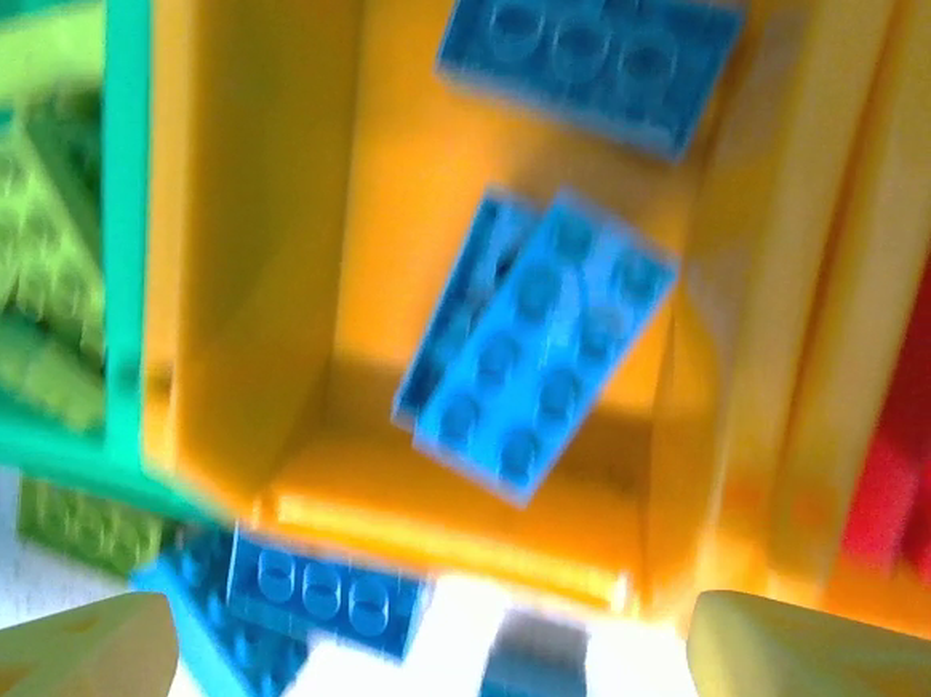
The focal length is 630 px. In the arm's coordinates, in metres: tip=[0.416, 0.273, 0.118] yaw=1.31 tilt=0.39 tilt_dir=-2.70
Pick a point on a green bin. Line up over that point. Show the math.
Green bin: at (123, 96)
Spot straight below the gripper: (493, 497)
Error right in the picture: about -0.066 m
Error up in the picture: about 0.087 m
Picture right, in the arm's axes = (cos(yaw), sin(yaw)) = (cos(1.31), sin(1.31)) = (0.258, 0.966)
Picture up, in the arm's axes = (-sin(yaw), cos(yaw)) = (-0.966, 0.258)
Move = error right * picture right + error up * picture up = -0.066 * (0.258, 0.966) + 0.087 * (-0.966, 0.258) = (-0.101, -0.041) m
New position = tip + move = (0.416, 0.273) + (-0.101, -0.041) = (0.315, 0.232) m
Length of the move = sqrt((-0.101)^2 + (-0.041)^2) = 0.109 m
Lined up to begin with (within 0.02 m)? 0.109 >= 0.02, so no
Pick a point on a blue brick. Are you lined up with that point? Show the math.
Blue brick: at (539, 360)
Spot straight below the gripper: (493, 497)
Error right in the picture: about 0.011 m
Error up in the picture: about 0.033 m
Picture right, in the arm's axes = (cos(yaw), sin(yaw)) = (cos(1.31), sin(1.31)) = (0.258, 0.966)
Picture up, in the arm's axes = (-sin(yaw), cos(yaw)) = (-0.966, 0.258)
Move = error right * picture right + error up * picture up = 0.011 * (0.258, 0.966) + 0.033 * (-0.966, 0.258) = (-0.029, 0.019) m
New position = tip + move = (0.416, 0.273) + (-0.029, 0.019) = (0.387, 0.292) m
Length of the move = sqrt((-0.029)^2 + 0.019^2) = 0.035 m
Lined up (within 0.02 m)? 0.035 >= 0.02, so no
